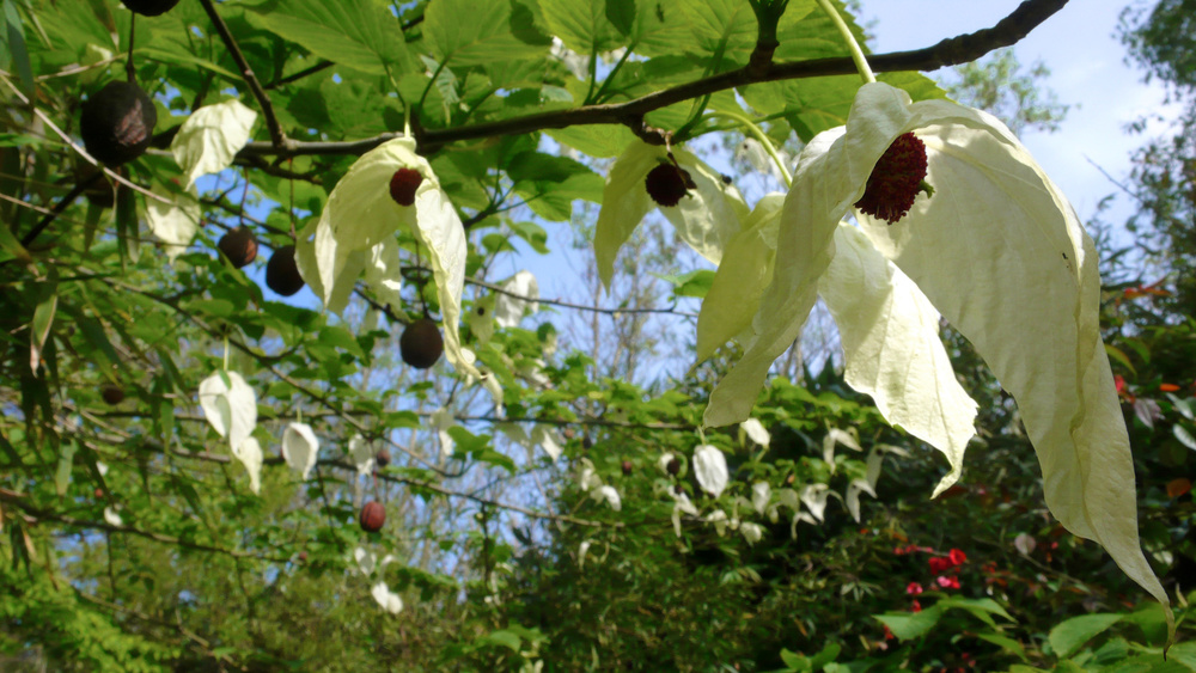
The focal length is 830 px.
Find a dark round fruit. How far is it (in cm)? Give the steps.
Pixel: (117, 123)
Opposite edges: (102, 163), (133, 84)
Span in pixels = sqrt((133 - 102)^2 + (163 - 84)^2) = 85 px
Actual span: about 3.7 cm
Depth = focal length * actual span / span in pixels = 830 * 3.7 / 85 = 36.1 cm
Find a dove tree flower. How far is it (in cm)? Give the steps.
Pixel: (956, 276)
Opposite edges: (816, 136), (1164, 603)
Span in pixels = sqrt((1164 - 816)^2 + (603 - 136)^2) = 582 px
Actual span: about 12.8 cm
Depth = focal length * actual span / span in pixels = 830 * 12.8 / 582 = 18.3 cm
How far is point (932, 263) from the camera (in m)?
0.20
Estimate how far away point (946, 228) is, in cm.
20.3
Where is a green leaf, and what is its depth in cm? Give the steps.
Pixel: (42, 322)
Opposite edges: (34, 373), (49, 282)
Span in pixels = sqrt((49 - 34)^2 + (373 - 282)^2) = 92 px
Actual span: about 5.2 cm
Depth = focal length * actual span / span in pixels = 830 * 5.2 / 92 = 46.9 cm
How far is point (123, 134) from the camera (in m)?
0.36
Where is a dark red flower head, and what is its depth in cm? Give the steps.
Pixel: (896, 179)
Opposite edges: (876, 216), (917, 138)
Span in pixels = sqrt((917 - 876)^2 + (216 - 138)^2) = 88 px
Actual span: about 2.2 cm
Depth = focal length * actual span / span in pixels = 830 * 2.2 / 88 = 20.8 cm
